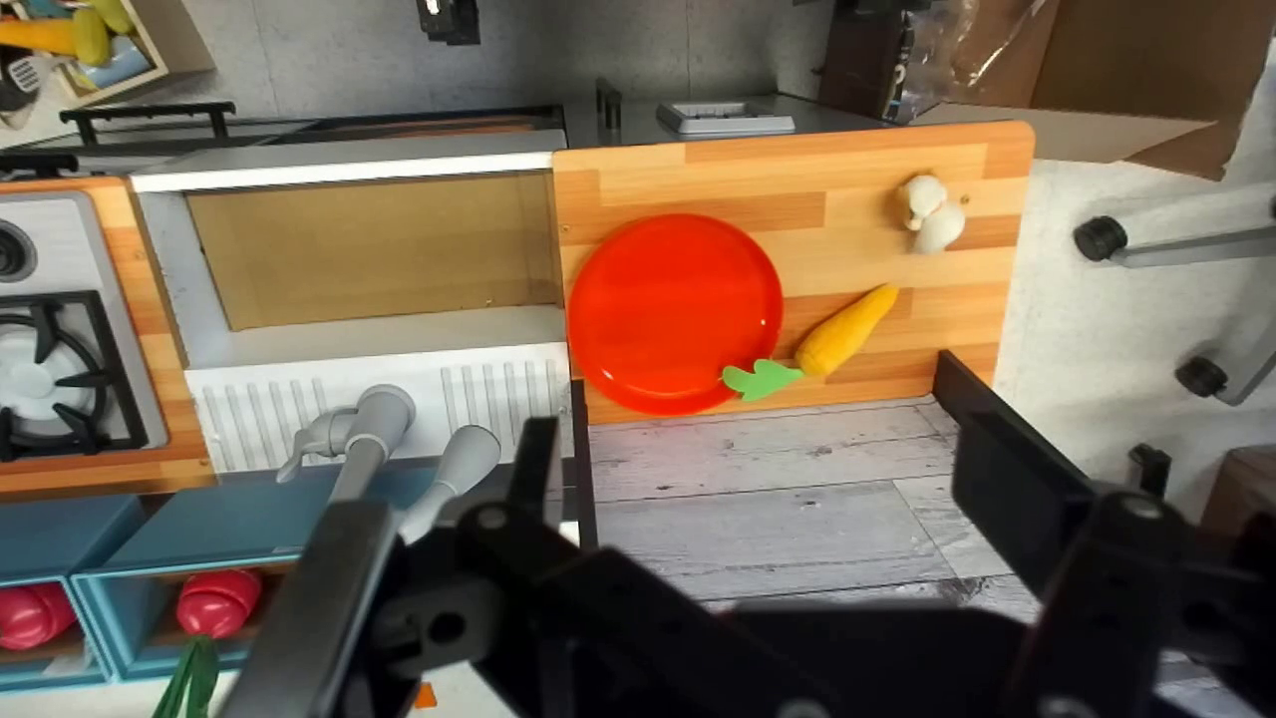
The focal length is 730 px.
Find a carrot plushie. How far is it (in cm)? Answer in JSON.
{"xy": [848, 330], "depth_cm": 64.1}
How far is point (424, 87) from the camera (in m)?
1.087
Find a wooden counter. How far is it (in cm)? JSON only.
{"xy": [737, 169], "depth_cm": 59.2}
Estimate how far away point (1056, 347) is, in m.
1.326
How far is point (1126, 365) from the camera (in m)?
1.353
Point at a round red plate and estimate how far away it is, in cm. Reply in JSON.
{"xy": [672, 315], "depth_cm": 63.7}
